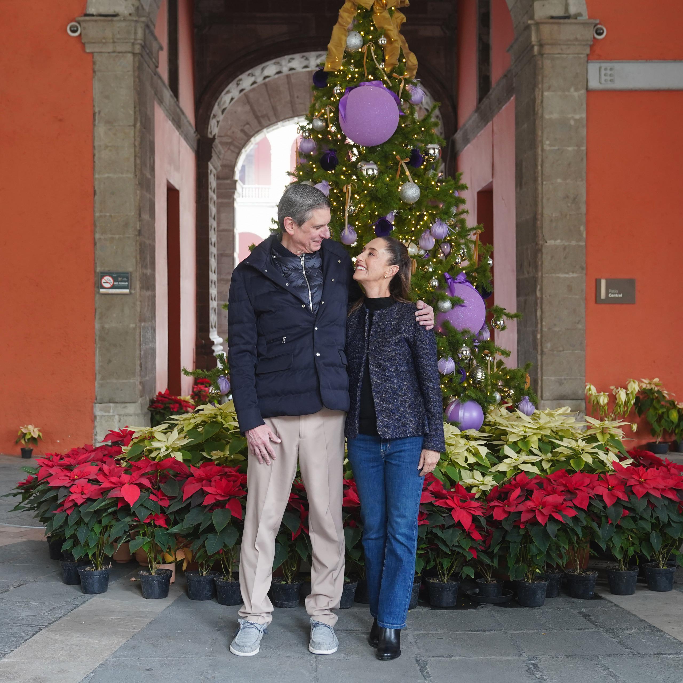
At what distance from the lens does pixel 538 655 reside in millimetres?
3025

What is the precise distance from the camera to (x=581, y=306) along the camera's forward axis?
7328 mm

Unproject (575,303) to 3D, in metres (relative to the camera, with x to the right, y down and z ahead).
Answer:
(2.08, -0.34, 7.33)

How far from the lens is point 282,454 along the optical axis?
3096 millimetres

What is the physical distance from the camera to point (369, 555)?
311 centimetres

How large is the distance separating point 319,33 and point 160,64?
139 inches

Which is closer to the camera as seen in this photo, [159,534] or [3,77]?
[159,534]

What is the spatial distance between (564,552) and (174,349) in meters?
8.11

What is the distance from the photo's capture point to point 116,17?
7398mm

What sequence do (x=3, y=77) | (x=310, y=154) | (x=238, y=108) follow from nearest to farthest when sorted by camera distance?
(x=310, y=154) → (x=3, y=77) → (x=238, y=108)

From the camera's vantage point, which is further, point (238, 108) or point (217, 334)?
point (238, 108)

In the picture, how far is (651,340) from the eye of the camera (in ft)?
24.3

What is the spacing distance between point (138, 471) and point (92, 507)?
0.28m

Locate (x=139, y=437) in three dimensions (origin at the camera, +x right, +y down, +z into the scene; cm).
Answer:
(-112, 53, 458)

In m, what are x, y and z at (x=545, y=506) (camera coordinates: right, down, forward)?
(0.90, 0.73, 3.64)

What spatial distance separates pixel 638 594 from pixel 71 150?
19.9 feet

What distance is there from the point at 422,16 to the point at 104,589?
11.0 metres

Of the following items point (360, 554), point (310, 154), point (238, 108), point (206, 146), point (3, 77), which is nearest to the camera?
point (360, 554)

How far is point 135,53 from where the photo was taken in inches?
293

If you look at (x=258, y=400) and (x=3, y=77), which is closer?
(x=258, y=400)

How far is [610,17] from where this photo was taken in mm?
7340

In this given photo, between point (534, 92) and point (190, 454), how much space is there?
4824 millimetres

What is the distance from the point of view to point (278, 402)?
3027 millimetres
